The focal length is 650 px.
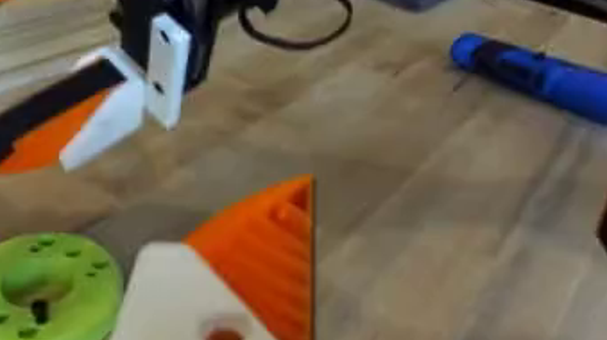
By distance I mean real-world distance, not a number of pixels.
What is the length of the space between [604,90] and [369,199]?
283 mm

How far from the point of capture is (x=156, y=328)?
110mm

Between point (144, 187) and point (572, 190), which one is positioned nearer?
point (144, 187)

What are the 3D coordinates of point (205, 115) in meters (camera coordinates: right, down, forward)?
(-0.088, -0.049, 0.581)

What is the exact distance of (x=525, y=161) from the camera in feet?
1.892

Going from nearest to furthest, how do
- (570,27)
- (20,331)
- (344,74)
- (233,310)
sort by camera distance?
1. (233,310)
2. (20,331)
3. (344,74)
4. (570,27)

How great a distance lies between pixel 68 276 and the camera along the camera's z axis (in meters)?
0.385

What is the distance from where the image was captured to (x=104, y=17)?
2.135 ft

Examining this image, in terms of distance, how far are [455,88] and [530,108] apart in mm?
78

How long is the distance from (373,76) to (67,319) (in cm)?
43.1

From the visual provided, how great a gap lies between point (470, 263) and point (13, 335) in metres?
0.291

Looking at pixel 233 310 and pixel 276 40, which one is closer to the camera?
pixel 233 310

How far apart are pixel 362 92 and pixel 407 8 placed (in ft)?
0.869

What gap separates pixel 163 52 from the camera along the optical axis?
331 mm

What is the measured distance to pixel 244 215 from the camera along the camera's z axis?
0.147 meters

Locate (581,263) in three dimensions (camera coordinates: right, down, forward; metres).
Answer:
(0.199, 0.068, 0.468)

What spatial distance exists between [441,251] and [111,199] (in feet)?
0.783

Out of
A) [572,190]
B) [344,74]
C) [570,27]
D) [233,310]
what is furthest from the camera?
[570,27]

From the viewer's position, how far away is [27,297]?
0.378 meters

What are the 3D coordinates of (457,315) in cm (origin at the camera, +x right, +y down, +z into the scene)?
(9.7, 9.2, 41.1)

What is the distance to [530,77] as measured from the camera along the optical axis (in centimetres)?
66.5

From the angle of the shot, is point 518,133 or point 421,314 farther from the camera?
point 518,133

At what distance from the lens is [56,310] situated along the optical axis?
0.357 metres
